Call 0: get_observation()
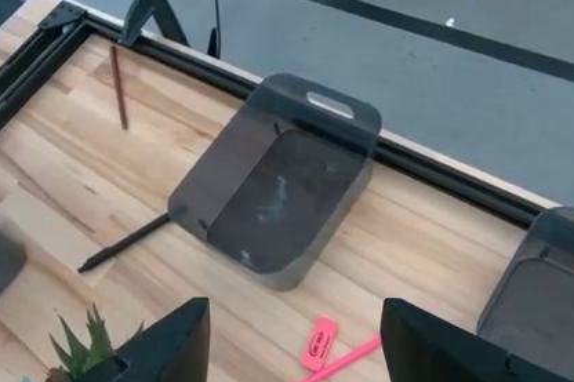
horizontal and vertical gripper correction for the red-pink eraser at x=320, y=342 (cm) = right by 4.9, down by 18.4
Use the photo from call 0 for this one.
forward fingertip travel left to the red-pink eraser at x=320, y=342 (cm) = 26.8
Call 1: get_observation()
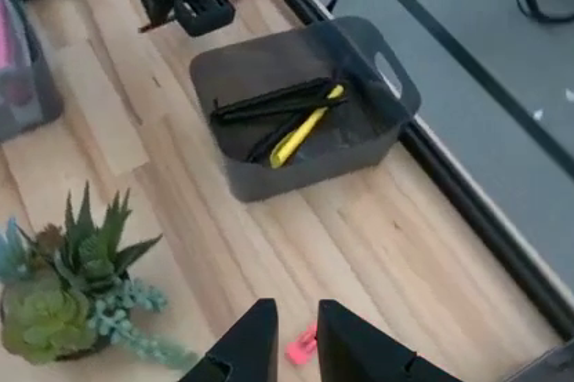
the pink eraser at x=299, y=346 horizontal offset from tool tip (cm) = right by 2.7
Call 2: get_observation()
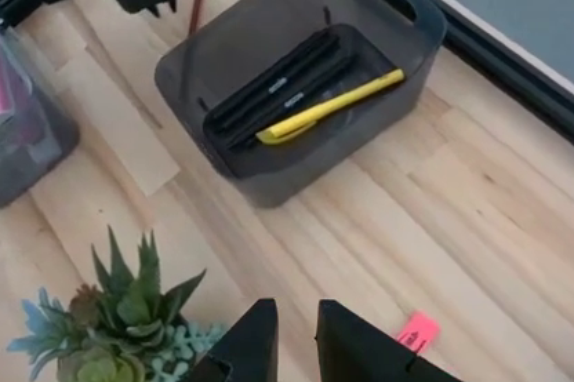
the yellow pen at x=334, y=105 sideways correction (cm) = right by 5.6
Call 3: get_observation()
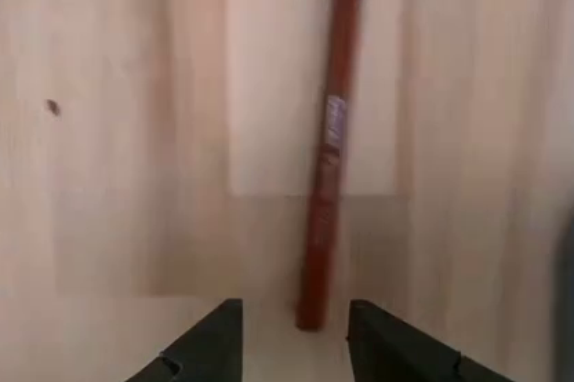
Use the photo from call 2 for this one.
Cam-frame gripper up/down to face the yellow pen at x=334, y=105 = up
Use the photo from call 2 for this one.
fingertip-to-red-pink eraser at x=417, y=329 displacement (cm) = right by 10.9, down by 12.3, forward by 19.3
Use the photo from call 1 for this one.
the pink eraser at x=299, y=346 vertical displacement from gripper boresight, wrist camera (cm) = down by 17.1
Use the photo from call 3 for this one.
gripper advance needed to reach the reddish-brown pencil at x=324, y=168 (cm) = 0.9
